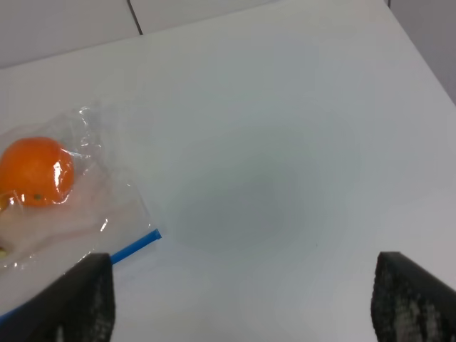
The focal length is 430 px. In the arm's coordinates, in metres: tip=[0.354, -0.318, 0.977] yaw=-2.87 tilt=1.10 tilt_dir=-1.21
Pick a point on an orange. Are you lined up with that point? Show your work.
Orange: at (37, 170)
Where the gripper would land if it went straight down: below the image
Error right in the image ≈ -0.245 m
Error up in the image ≈ 0.252 m
Image right, in the arm's axes = (cos(yaw), sin(yaw)) = (cos(-2.87), sin(-2.87)) = (-0.963, -0.268)
Image up, in the arm's axes = (-sin(yaw), cos(yaw)) = (0.268, -0.963)
Move = error right · image right + error up · image up = -0.245 · (-0.963, -0.268) + 0.252 · (0.268, -0.963) = (0.303, -0.177) m
Target = tip + move = (0.354, -0.318) + (0.303, -0.177) = (0.657, -0.495) m
Length of the move = √(0.303² + (-0.177)²) = 0.351 m
Lined up (within 0.02 m)? 0.351 ≥ 0.02, so no
